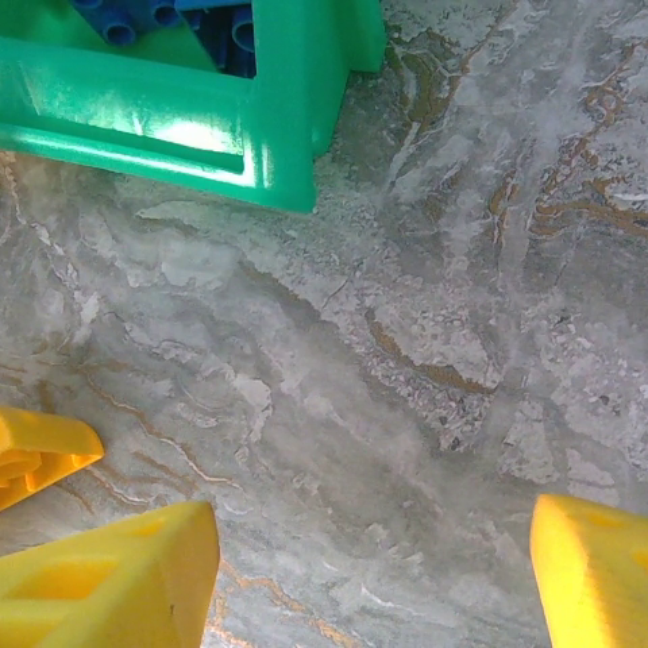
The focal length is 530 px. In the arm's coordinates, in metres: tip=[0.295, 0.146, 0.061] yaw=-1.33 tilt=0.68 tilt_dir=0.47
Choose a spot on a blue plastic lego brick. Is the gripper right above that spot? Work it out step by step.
Blue plastic lego brick: pixel (119, 20)
Spot straight below the gripper: (406, 497)
Error right in the picture ≈ -0.082 m
Error up in the picture ≈ 0.142 m
Picture right, in the arm's axes = (cos(yaw), sin(yaw)) = (cos(-1.33), sin(-1.33)) = (0.238, -0.971)
Picture up, in the arm's axes = (-sin(yaw), cos(yaw)) = (0.971, 0.238)
Move = error right · picture right + error up · picture up = -0.082 · (0.238, -0.971) + 0.142 · (0.971, 0.238) = (0.118, 0.113) m
Goal = tip + move = (0.295, 0.146) + (0.118, 0.113) = (0.413, 0.259) m
Distance to move = √(0.118² + 0.113²) = 0.163 m
Lined up (within 0.02 m)? 0.163 ≥ 0.02, so no
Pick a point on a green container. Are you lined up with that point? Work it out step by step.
Green container: pixel (30, 81)
Spot straight below the gripper: (406, 497)
Error right in the picture ≈ -0.084 m
Error up in the picture ≈ 0.102 m
Picture right, in the arm's axes = (cos(yaw), sin(yaw)) = (cos(-1.33), sin(-1.33)) = (0.238, -0.971)
Picture up, in the arm's axes = (-sin(yaw), cos(yaw)) = (0.971, 0.238)
Move = error right · picture right + error up · picture up = -0.084 · (0.238, -0.971) + 0.102 · (0.971, 0.238) = (0.079, 0.106) m
Goal = tip + move = (0.295, 0.146) + (0.079, 0.106) = (0.374, 0.252) m
Distance to move = √(0.079² + 0.106²) = 0.132 m
Lined up (within 0.02 m)? 0.132 ≥ 0.02, so no
